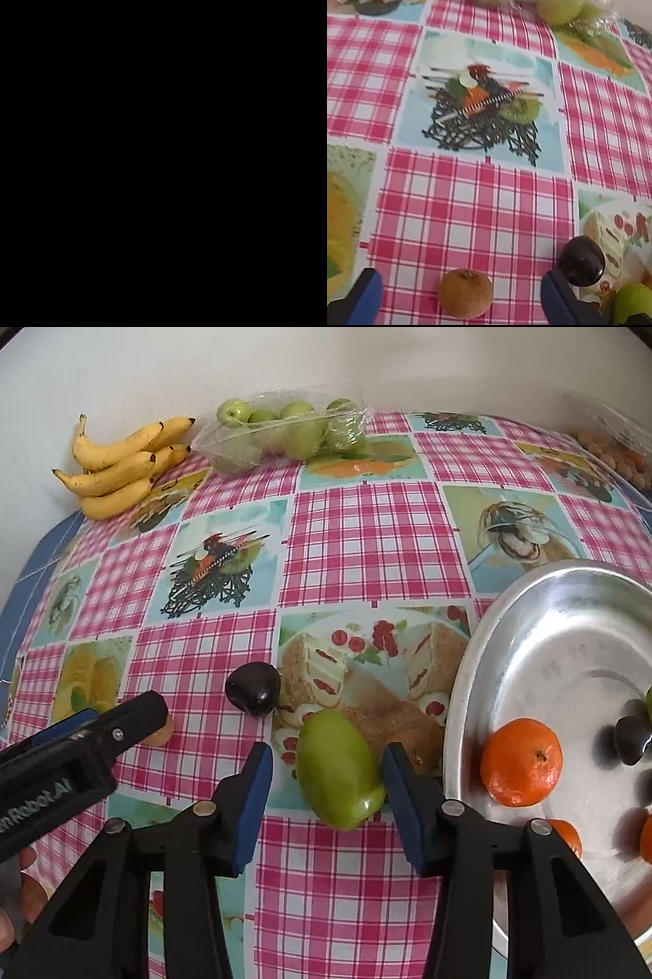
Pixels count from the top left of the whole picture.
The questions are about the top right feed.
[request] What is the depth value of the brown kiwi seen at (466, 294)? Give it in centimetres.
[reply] 12.9 centimetres.
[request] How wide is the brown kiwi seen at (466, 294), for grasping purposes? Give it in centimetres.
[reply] 2.7 centimetres.
